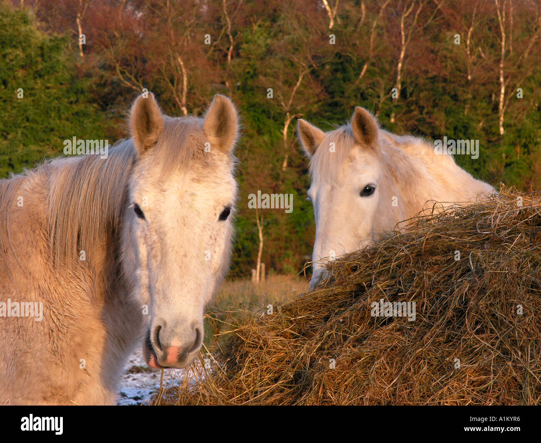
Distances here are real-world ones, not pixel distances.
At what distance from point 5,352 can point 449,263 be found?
8.80ft

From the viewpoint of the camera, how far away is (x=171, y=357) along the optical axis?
206cm

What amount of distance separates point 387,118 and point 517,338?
651 inches

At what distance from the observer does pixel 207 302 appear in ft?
8.34

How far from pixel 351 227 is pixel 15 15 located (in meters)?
17.3

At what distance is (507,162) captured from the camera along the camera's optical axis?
16.6m

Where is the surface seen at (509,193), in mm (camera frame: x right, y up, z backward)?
(1901, 225, -3709)

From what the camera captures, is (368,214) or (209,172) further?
(368,214)

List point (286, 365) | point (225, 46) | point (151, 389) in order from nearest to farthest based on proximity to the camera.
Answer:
point (286, 365) → point (151, 389) → point (225, 46)

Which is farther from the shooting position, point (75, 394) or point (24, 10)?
point (24, 10)

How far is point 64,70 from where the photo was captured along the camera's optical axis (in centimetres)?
1680

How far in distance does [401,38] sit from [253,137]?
8130mm

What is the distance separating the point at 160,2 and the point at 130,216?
20.1 m

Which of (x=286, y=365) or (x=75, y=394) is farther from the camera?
(x=286, y=365)

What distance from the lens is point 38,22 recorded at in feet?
62.7

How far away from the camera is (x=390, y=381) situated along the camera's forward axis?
107 inches

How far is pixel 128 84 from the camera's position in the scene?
56.6ft

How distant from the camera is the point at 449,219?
11.7 feet

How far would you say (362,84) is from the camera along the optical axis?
1827cm

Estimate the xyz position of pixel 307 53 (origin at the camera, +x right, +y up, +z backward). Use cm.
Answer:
(154, 699, -1948)

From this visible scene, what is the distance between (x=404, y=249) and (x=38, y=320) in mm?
2348

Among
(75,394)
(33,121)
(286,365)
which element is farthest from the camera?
(33,121)

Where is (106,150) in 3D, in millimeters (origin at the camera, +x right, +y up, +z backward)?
(-971, 419, -2770)
